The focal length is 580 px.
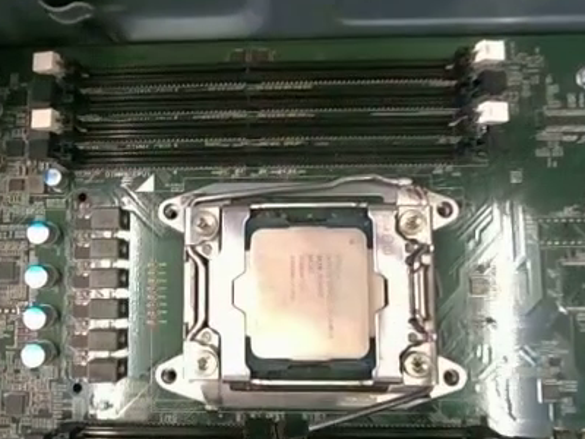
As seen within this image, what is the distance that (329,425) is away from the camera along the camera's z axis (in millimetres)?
191

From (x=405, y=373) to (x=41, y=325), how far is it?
0.120m

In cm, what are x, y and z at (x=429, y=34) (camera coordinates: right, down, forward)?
(4.8, -6.5, 21.0)

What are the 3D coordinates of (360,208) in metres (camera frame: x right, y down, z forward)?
(0.022, -0.004, 0.197)

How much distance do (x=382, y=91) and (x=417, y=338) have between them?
0.277 feet

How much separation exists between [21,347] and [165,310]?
0.052m

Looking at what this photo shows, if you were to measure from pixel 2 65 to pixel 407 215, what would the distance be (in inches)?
6.10

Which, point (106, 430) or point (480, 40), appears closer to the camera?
point (106, 430)

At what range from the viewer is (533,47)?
8.37 inches

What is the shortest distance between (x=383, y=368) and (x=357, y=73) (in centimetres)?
10.0

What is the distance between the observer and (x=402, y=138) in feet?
0.676

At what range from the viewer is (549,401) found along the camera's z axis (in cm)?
19.7

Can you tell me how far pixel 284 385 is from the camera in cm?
19.1

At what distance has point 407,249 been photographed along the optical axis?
197 millimetres

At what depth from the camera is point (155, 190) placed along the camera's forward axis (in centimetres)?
20.0

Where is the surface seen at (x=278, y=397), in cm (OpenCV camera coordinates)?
(-0.5, 5.9, 19.2)

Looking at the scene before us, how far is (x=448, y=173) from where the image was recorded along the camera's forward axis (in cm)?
20.6

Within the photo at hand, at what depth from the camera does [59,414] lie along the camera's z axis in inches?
7.49

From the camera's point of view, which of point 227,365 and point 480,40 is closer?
point 227,365
